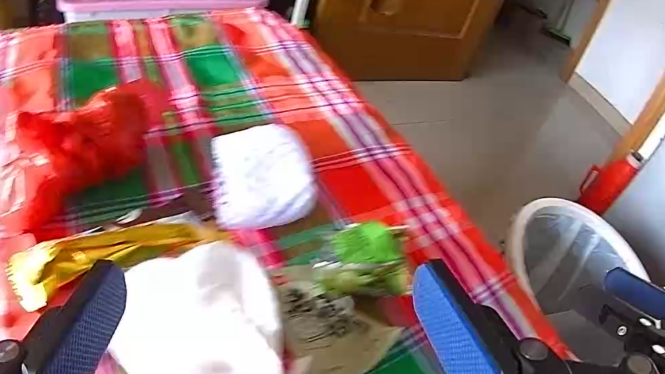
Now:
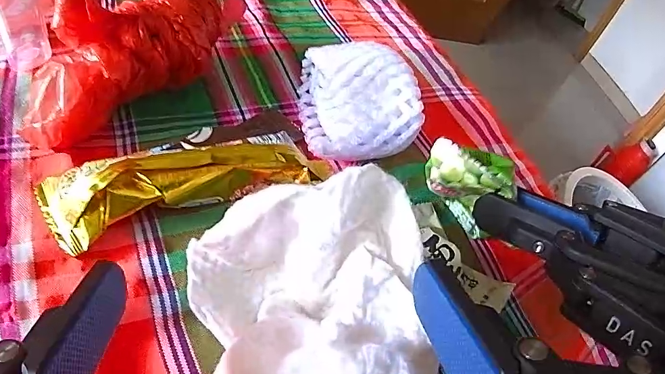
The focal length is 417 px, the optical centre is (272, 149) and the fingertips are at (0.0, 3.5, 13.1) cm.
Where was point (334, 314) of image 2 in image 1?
[195, 354]
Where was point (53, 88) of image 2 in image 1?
[16, 185]
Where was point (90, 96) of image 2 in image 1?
[44, 190]
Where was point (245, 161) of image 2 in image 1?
[149, 239]
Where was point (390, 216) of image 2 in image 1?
[241, 280]
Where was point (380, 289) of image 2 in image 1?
[233, 335]
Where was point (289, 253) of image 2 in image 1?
[161, 308]
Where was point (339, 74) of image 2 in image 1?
[235, 159]
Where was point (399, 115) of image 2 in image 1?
[288, 189]
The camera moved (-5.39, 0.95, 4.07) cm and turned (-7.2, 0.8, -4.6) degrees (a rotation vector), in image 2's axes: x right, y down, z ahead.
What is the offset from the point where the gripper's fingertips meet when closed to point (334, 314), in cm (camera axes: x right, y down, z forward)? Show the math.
Match in image 1: (195, 354)
Lens distortion: too large to triangulate
Depth by eye: about 11.4 cm
Right of the camera: about 1.8 cm
Down from the camera: about 4.8 cm
Offset = (right, down, depth) - fingertips = (1.8, 4.8, 11.4) - (0.0, 3.5, 13.1) = (1.8, 1.3, -1.7) cm
Between the fingers? yes
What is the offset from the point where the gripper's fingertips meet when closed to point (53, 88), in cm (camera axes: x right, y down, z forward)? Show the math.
Match in image 1: (16, 185)
Lens distortion: too large to triangulate
Depth by eye: about 15.6 cm
Right of the camera: about -9.2 cm
Down from the camera: about -2.6 cm
Offset = (right, down, depth) - fingertips = (-9.2, -2.6, 15.6) - (0.0, 3.5, 13.1) = (-9.2, -6.1, 2.5) cm
Between the fingers? no
